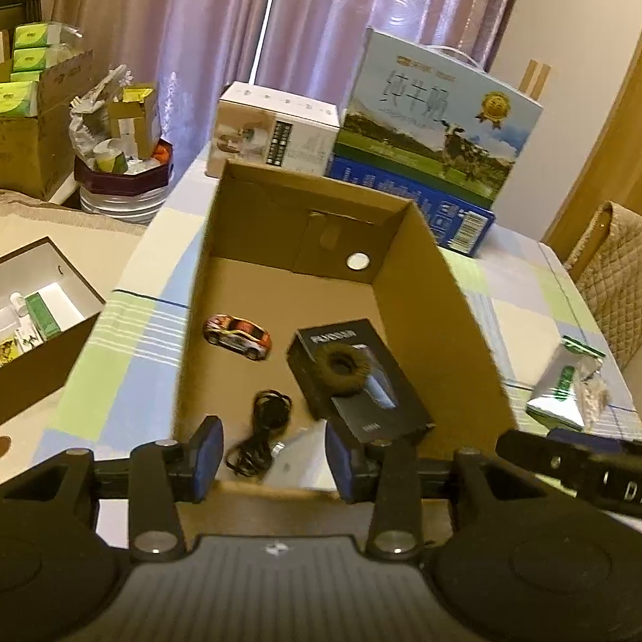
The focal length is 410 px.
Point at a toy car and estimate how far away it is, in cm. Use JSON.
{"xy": [234, 333], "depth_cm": 37.6}
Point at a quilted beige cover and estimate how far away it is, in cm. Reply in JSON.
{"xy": [616, 296], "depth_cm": 77.0}
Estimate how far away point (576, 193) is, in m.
0.689
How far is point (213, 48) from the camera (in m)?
1.308
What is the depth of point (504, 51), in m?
1.034
